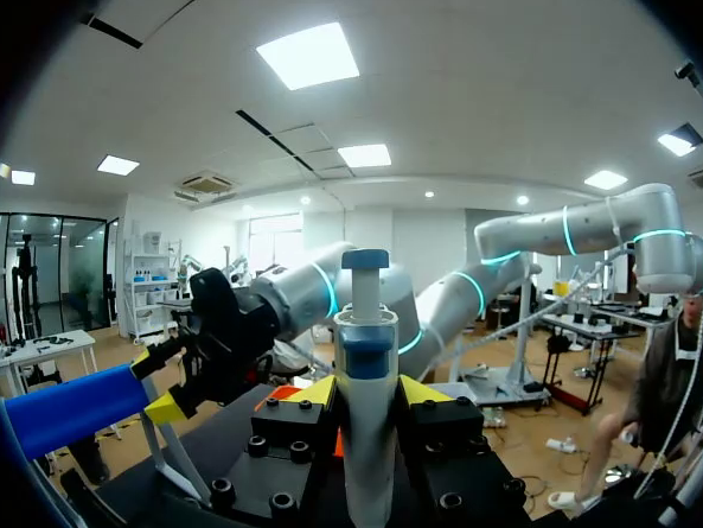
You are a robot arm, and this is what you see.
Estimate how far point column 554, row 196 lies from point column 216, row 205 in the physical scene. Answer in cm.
642 centimeters
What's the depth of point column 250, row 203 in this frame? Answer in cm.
472 centimeters
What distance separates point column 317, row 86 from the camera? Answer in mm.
1676 millimeters
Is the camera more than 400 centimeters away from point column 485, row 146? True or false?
false
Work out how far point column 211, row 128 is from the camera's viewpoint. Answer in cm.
205 centimeters
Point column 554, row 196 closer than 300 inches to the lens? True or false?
true
